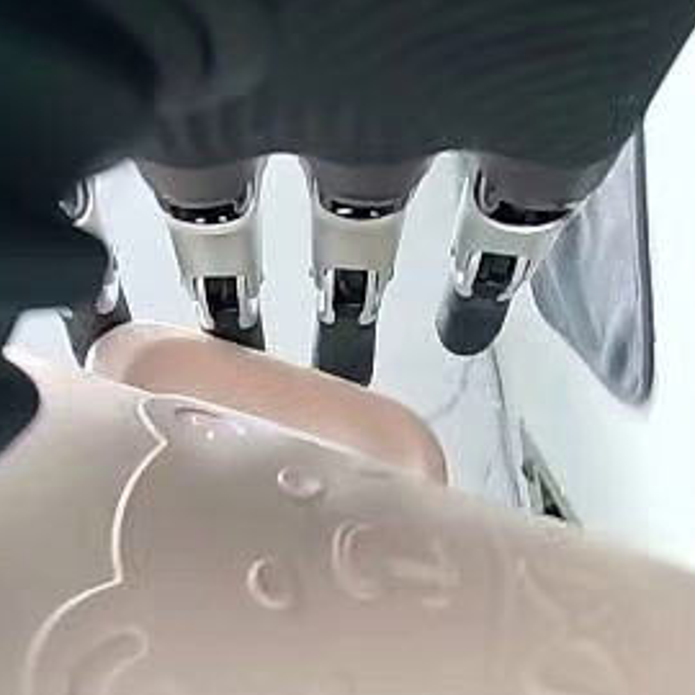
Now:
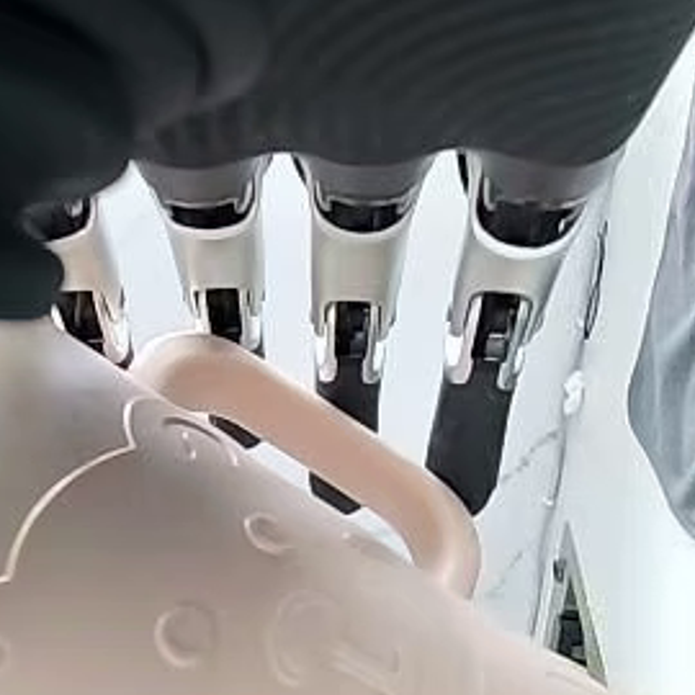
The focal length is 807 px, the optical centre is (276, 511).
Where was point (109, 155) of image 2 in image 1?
on the gripper
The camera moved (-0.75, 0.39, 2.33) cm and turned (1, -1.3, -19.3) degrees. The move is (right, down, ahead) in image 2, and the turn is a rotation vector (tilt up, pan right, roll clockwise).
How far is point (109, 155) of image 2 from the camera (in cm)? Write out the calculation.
Match in image 1: it moves with the camera, so can't triangulate
Depth ≈ 6.4 cm
